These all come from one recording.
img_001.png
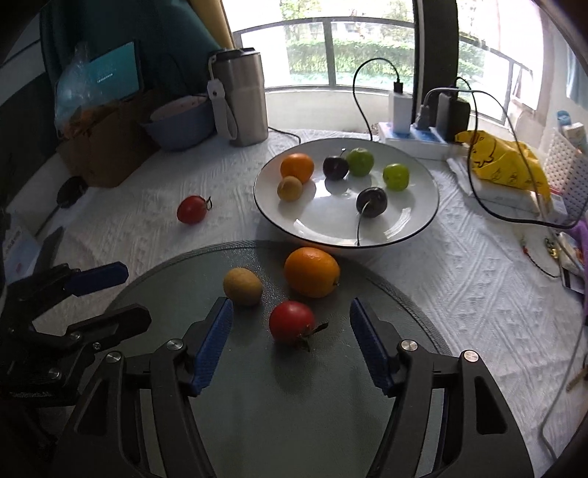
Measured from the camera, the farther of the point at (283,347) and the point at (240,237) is the point at (240,237).
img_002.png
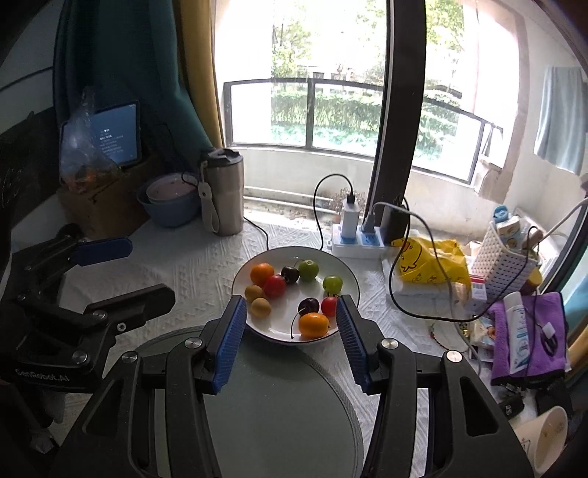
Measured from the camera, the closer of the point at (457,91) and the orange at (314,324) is the orange at (314,324).
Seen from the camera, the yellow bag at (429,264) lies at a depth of 29.1 cm.
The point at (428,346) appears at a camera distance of 24.8 cm.
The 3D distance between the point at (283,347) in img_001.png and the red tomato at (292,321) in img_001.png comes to 2.8 cm.
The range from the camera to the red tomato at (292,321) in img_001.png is 12.1 cm.
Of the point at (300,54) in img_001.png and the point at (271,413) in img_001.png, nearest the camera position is the point at (271,413) in img_001.png.
